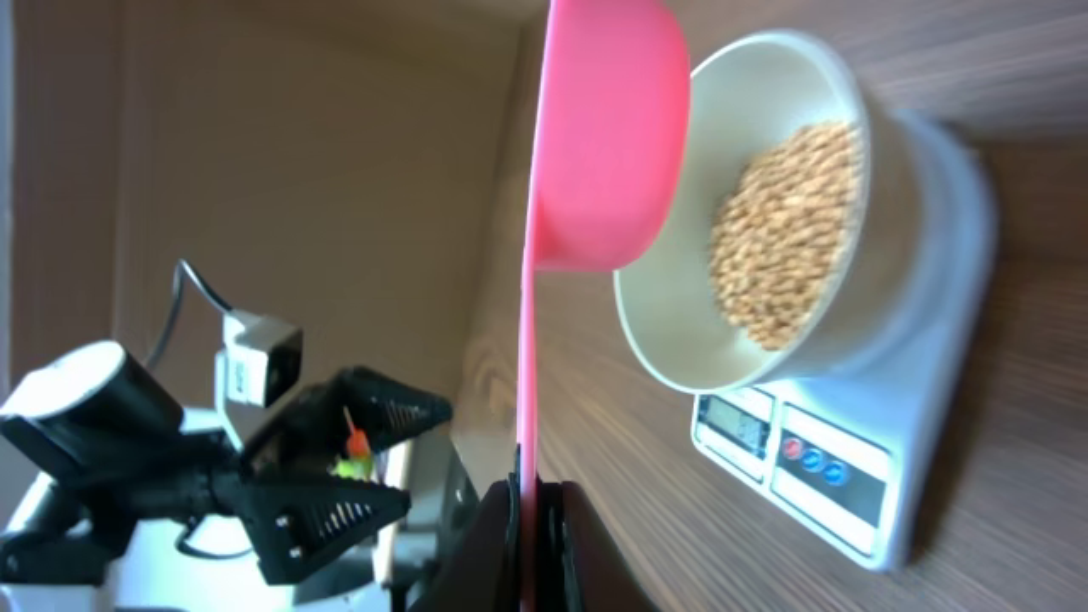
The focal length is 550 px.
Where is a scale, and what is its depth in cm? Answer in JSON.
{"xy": [825, 441], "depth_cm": 27.9}
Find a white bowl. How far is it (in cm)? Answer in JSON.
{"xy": [772, 85], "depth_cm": 26.8}
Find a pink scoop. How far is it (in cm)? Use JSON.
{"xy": [614, 75], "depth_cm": 10.7}
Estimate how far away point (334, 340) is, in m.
1.013
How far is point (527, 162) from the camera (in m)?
0.851
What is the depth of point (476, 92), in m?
0.973
